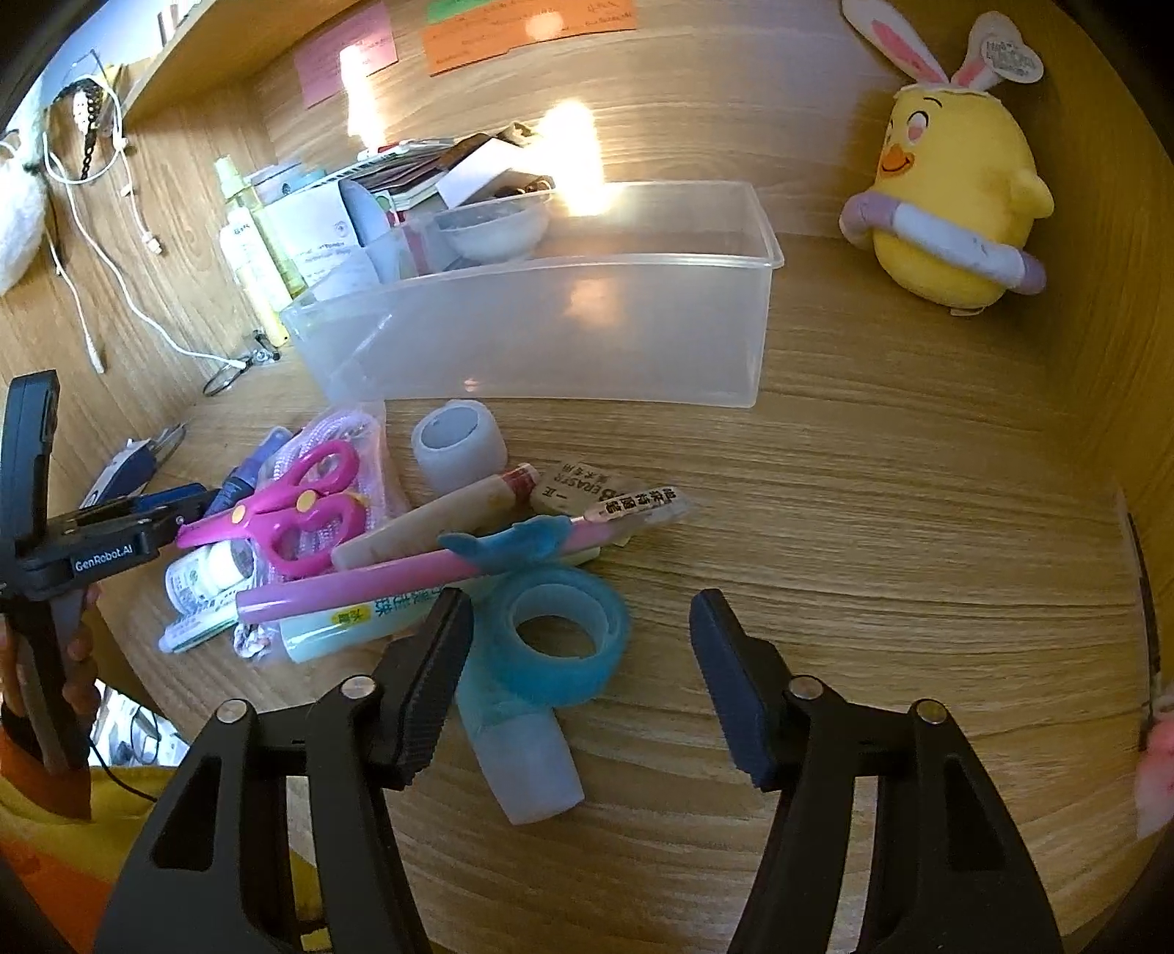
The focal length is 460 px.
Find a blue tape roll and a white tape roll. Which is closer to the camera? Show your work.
Blue tape roll: at (572, 594), depth ~ 13.0 cm
White tape roll: at (458, 445), depth ~ 17.4 cm
Compare the depths: 13.0 < 17.4
Answer: blue tape roll
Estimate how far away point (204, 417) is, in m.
0.327
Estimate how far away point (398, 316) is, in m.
0.197
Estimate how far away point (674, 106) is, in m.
0.281
